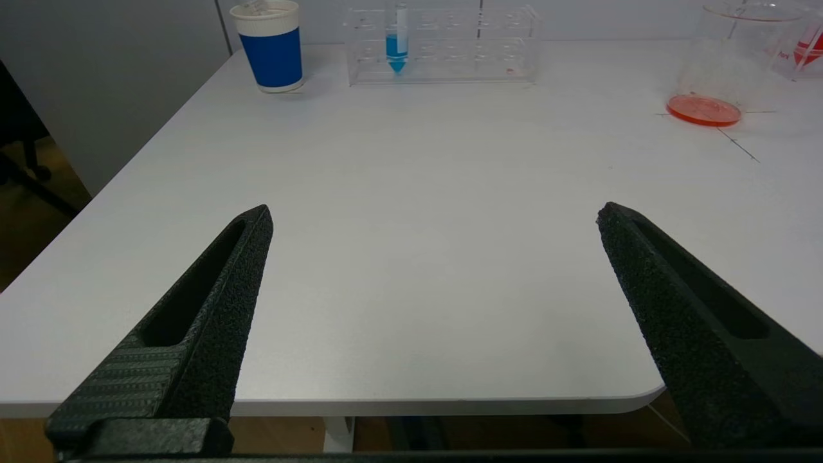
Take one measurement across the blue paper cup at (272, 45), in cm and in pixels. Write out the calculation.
Physical span: about 6.5 cm
Opposite edges: (244, 47), (300, 44)
Span in pixels = sqrt((300 - 244)^2 + (47 - 44)^2) = 56 px
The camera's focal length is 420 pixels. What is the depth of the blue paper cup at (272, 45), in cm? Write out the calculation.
Depth = focal length * physical span / span in pixels = 420 * 6.5 / 56 = 48.8 cm
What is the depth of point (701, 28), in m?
0.41
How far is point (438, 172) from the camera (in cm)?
38.0
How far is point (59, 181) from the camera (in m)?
1.75
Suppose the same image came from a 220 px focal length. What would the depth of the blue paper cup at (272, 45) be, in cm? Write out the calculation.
Depth = focal length * physical span / span in pixels = 220 * 6.5 / 56 = 25.5 cm
